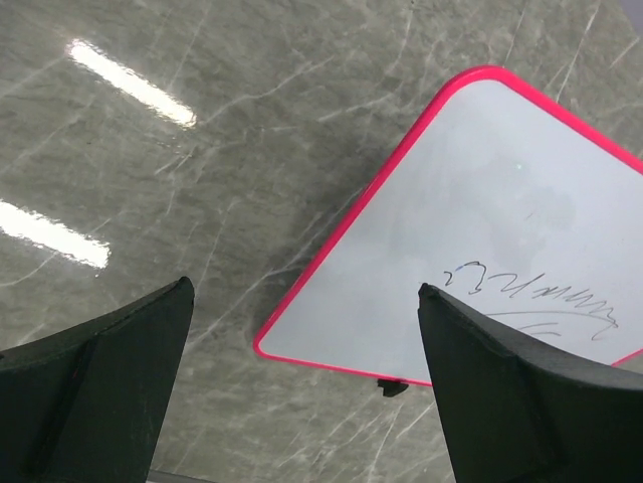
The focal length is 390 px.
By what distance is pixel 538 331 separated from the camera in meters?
0.385

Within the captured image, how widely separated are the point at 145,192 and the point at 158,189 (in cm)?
1.0

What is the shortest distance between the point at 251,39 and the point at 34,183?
0.201m

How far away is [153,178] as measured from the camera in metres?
0.317

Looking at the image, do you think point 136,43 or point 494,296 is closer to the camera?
point 136,43

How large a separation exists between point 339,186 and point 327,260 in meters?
0.122

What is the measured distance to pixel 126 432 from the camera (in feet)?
0.327

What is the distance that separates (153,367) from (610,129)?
62.5cm

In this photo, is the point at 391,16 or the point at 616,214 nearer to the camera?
the point at 616,214

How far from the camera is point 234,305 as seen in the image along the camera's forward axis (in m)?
0.367

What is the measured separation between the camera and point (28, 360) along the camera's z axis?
0.239 ft

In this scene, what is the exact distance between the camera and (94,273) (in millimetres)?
315

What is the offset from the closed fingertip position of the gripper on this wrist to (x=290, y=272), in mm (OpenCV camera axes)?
(-22, 9, 233)

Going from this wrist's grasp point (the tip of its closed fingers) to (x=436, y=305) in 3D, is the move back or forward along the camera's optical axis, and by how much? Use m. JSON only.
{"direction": "back", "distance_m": 0.023}

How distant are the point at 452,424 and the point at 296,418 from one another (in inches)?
13.64

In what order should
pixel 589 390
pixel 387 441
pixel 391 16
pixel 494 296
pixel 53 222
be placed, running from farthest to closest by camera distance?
pixel 387 441 > pixel 391 16 > pixel 494 296 > pixel 53 222 > pixel 589 390

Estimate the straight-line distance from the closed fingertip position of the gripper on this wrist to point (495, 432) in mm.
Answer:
82

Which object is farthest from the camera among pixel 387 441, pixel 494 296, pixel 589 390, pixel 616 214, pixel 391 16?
pixel 387 441

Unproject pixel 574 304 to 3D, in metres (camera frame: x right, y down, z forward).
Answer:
(0.233, 0.055, 0.356)

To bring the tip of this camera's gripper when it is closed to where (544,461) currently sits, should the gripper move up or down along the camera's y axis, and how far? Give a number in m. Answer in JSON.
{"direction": "down", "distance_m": 0.021}

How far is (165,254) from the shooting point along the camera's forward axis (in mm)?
333

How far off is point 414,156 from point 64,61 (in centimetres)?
25.5

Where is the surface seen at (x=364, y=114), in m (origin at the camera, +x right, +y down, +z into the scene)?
(0.042, -0.124, 0.375)

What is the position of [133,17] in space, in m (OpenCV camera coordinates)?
(-0.138, -0.167, 0.287)

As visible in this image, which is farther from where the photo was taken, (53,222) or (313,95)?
(313,95)

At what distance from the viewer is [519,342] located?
3.50 inches

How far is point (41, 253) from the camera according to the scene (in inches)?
11.72
